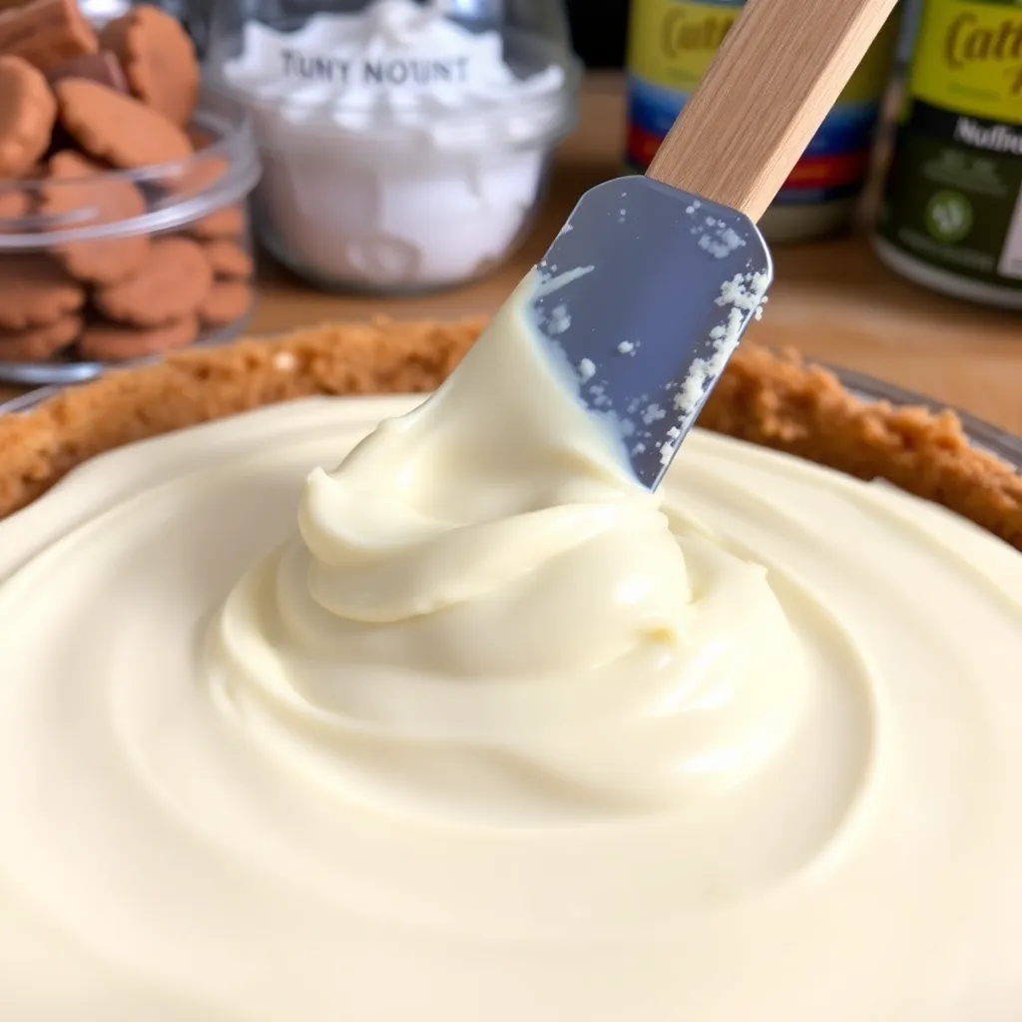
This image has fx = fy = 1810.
Query: Measure longest side of the cookie at (118,126).
A. 3 inches B. 1 inch C. 2 inches
Result: C
Query: Planning a pinch grasp: is the gray silicone spatula head at (650,305) narrower than the 3 inches finger gap?
A. No B. Yes
Result: B
Query: Give me the depth of the cookie at (118,126).
A. 7 inches B. 12 inches C. 22 inches D. 39 inches
Result: C
